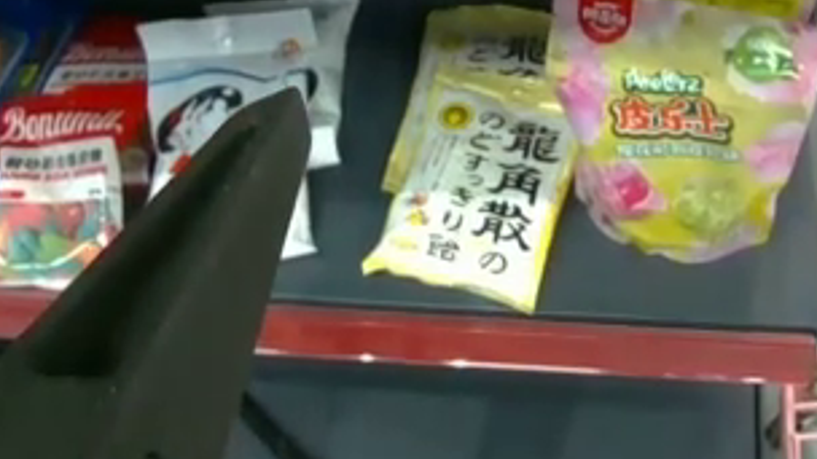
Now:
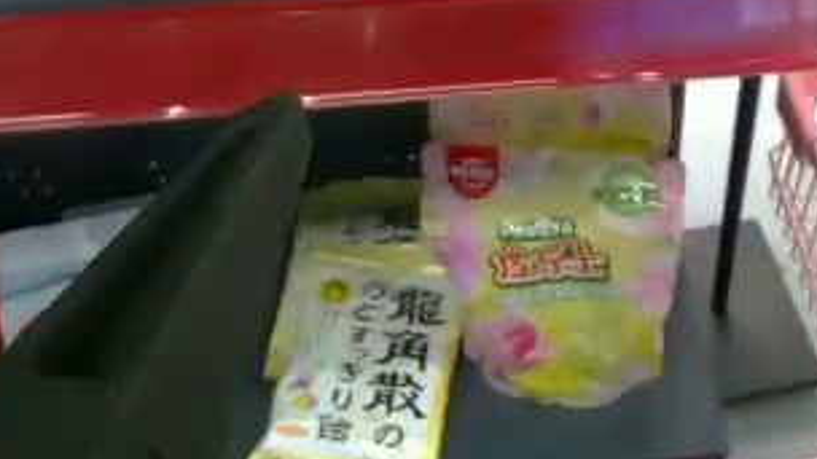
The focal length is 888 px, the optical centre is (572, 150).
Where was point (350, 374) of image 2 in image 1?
[463, 199]
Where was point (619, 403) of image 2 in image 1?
[721, 263]
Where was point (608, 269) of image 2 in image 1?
[730, 133]
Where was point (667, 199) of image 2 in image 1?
[803, 70]
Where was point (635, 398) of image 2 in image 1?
[738, 261]
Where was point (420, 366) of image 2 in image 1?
[530, 200]
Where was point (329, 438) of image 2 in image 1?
[437, 256]
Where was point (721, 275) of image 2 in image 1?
out of view
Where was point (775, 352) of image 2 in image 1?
out of view
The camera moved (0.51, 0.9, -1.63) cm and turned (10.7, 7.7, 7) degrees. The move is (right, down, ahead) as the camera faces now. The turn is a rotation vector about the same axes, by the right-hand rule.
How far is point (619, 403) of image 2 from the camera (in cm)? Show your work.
Match in image 1: (721, 263)
Lens distortion: small
Corrected for the turn = (721, 263) rotated by (-10.7, -7.7, -7) degrees = (627, 422)
Disparity in y = 422 − 403 = 19 px
Pixels from centre = 422 − 150 = 272 px
Depth = (focal length × move down − pixels from centre × move ahead) / disparity = (888 × 0.9 − 272 × (-1.63)) / 19 = (799.2 − (-443.36)) / 19 = 1242.56 / 19 = 65.4 cm
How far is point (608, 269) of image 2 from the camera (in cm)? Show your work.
Match in image 1: (730, 133)
Lens distortion: small
Corrected for the turn = (730, 133) rotated by (-10.7, -7.7, -7) degrees = (617, 287)
Disparity in y = 287 − 269 = 18 px
Pixels from centre = 287 − 150 = 137 px
Depth = (focal length × move down − pixels from centre × move ahead) / disparity = (888 × 0.9 − 137 × (-1.63)) / 18 = (799.2 − (-223.31)) / 18 = 1022.51 / 18 = 56.8 cm
